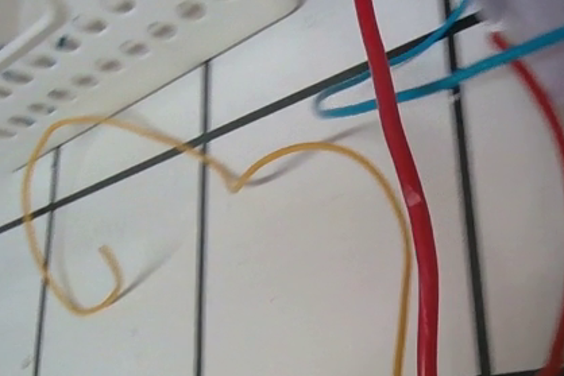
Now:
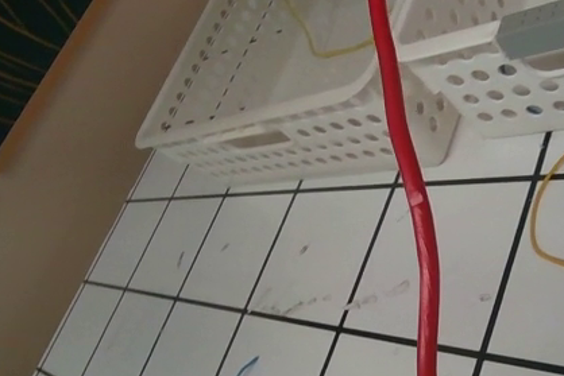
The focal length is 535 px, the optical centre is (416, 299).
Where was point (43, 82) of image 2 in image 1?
out of view
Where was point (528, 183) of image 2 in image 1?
[47, 216]
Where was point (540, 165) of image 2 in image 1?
[54, 192]
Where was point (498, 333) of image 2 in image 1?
out of view
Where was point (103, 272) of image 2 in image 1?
out of view
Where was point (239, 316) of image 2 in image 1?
out of view
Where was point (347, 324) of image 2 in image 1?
out of view
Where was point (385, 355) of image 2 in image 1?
out of view
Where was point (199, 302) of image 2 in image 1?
out of view
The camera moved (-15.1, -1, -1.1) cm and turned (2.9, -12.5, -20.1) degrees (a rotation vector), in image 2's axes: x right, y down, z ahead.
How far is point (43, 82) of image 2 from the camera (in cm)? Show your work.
In image 1: out of view, so can't triangulate
Depth by eye ≈ 59.4 cm
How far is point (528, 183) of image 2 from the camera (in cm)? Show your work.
In image 1: (47, 216)
Lens distortion: small
Without the rotation = (47, 216) rotated by (-2.9, 12.5, 20.1) degrees = (238, 162)
Disparity in x = 238 - 528 = -290 px
Pixels from centre = 238 - 416 = -178 px
Depth = (focal length * move right - pixels from centre * move ahead) / disparity = (535 * (-15.1) - (-178) * (-1.1)) / (-290) = (-8078.5 - 195.8) / (-290) = -8274.3 / (-290) = 28.5 cm
